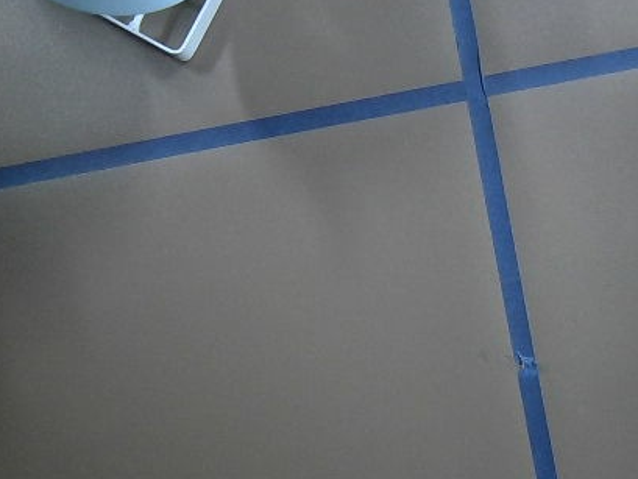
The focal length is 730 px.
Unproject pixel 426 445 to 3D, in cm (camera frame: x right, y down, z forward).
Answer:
(5.1, 9.8, 33.7)

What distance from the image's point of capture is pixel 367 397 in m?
0.340

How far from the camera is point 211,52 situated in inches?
13.80

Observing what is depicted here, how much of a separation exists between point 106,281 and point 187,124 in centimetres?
8.4

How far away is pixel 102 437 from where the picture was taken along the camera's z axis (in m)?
0.353

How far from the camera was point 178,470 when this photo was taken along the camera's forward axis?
0.349 metres

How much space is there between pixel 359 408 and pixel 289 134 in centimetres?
13.3

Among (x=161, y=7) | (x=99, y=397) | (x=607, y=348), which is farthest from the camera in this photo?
(x=99, y=397)

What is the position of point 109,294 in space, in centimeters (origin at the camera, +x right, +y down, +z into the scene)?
(-9.8, 2.6, 35.3)

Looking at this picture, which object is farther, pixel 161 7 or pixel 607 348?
pixel 607 348

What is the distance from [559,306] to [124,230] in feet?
0.683

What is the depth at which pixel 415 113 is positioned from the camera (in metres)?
0.341

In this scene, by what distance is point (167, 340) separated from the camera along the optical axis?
35.0 centimetres

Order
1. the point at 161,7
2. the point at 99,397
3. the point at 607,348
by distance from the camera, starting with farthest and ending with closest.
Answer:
the point at 99,397, the point at 607,348, the point at 161,7

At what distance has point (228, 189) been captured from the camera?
0.349 meters

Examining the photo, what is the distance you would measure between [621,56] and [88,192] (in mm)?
258

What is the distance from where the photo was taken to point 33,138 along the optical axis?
1.175ft

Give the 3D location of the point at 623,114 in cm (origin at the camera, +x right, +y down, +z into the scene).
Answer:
(14.2, -5.9, 33.1)

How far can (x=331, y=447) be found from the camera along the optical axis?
1.121ft

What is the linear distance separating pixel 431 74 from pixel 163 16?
12.7 centimetres

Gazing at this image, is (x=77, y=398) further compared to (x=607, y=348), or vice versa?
(x=77, y=398)

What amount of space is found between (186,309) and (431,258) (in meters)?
0.118
